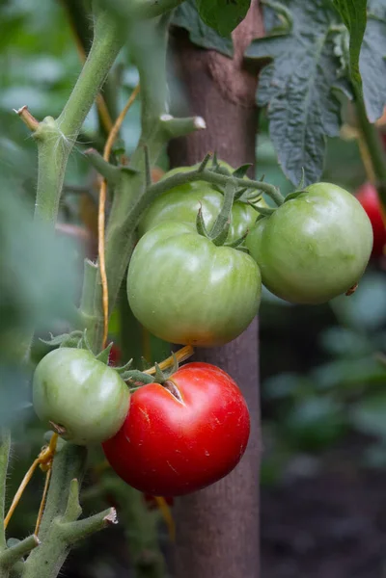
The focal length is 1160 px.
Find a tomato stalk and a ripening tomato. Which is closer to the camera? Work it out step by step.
Tomato stalk: pixel (134, 172), depth ≈ 67.4 cm
Ripening tomato: pixel (180, 433), depth ≈ 58.6 cm
Depths: 58.6 < 67.4
Closer: ripening tomato
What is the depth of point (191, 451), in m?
0.587
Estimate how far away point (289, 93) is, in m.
0.733
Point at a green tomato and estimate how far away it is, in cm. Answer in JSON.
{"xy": [191, 286], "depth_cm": 58.0}
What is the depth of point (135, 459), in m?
0.594
